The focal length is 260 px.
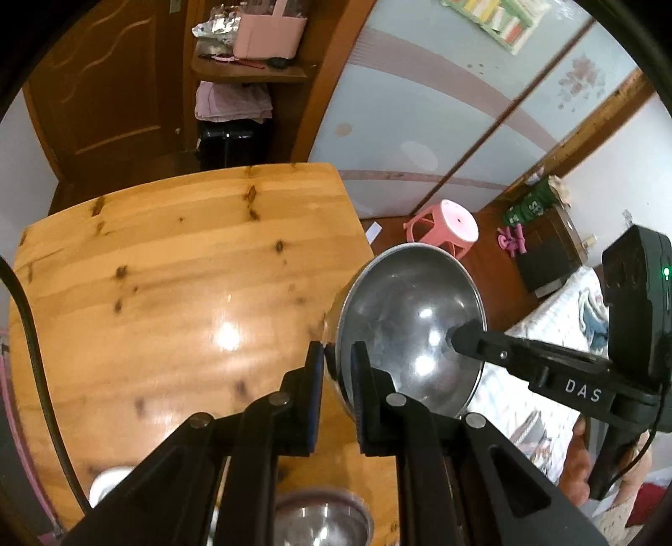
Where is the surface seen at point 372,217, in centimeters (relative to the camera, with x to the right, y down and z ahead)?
(20.2, -35.6, 133.0)

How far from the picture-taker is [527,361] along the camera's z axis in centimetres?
10.1

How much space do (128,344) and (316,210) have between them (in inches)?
13.29

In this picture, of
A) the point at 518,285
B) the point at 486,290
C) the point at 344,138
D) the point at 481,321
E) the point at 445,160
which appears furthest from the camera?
the point at 518,285

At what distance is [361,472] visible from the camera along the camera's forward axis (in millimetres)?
275

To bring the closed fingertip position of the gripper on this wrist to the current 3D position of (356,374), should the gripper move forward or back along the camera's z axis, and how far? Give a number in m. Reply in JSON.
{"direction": "back", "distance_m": 0.035}

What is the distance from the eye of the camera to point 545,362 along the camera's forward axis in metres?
0.091

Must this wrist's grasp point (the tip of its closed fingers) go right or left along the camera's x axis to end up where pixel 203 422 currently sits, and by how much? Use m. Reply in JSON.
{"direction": "left", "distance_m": 0.041}

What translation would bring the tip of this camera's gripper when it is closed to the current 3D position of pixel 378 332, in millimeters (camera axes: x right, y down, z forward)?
(26, -8, 15)

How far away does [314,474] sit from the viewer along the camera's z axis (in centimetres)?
25.8

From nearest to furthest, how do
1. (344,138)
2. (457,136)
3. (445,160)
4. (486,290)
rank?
(344,138) → (457,136) → (445,160) → (486,290)

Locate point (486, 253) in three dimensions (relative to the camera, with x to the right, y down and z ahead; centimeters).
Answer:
(108.4, -22.2, 160.5)

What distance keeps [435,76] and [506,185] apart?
1269mm

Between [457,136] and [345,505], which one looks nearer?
[345,505]

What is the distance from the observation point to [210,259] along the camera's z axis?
31.6cm

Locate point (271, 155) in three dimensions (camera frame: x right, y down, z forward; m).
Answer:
(-0.236, -0.487, 0.868)

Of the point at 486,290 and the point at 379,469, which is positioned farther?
the point at 486,290

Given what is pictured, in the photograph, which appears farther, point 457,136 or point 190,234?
point 457,136

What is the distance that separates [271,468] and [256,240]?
327 millimetres

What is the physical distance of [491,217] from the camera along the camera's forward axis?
5.972 feet

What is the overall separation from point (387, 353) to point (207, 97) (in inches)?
39.31

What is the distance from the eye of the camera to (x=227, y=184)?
36.4 centimetres

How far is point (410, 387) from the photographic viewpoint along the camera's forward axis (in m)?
0.144

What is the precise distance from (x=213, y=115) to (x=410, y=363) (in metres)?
0.920

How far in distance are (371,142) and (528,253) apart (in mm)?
1629

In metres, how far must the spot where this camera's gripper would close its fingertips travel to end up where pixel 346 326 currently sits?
0.015

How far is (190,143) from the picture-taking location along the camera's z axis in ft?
3.502
